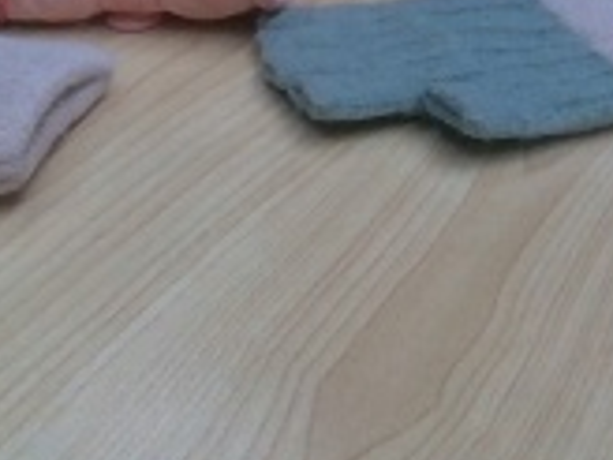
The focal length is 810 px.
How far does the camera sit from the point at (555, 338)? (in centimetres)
18.7
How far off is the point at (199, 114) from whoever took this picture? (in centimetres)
26.0
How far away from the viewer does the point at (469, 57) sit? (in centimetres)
27.4
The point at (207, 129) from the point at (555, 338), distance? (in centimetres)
12.1
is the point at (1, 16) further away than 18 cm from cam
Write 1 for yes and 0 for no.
1
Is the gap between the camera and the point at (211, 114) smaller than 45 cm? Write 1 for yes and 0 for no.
1
